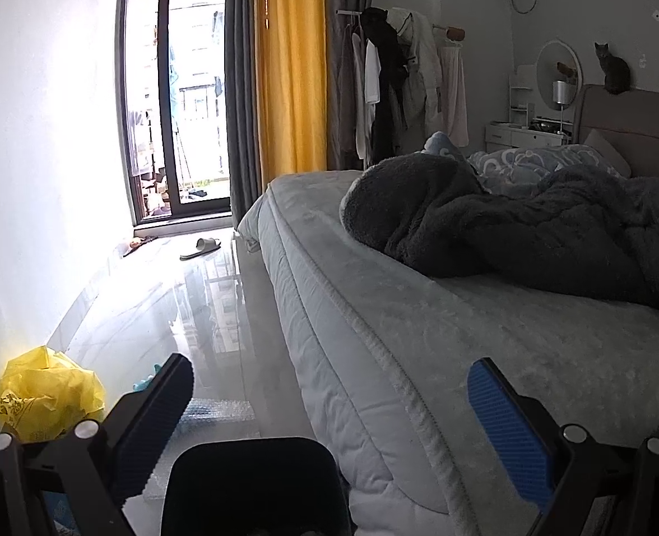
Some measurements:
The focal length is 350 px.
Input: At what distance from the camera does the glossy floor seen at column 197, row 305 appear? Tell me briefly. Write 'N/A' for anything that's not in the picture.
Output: About 131 centimeters.
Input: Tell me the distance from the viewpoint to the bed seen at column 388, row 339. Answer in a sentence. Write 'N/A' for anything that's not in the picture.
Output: The bed seen at column 388, row 339 sits about 38 centimeters away.
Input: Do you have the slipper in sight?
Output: yes
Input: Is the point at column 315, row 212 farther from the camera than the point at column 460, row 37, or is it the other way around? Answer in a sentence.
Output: The point at column 460, row 37 is further.
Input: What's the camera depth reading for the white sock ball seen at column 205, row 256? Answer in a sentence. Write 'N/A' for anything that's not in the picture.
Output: N/A
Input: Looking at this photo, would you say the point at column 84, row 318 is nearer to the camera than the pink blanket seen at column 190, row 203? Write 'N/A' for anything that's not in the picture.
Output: N/A
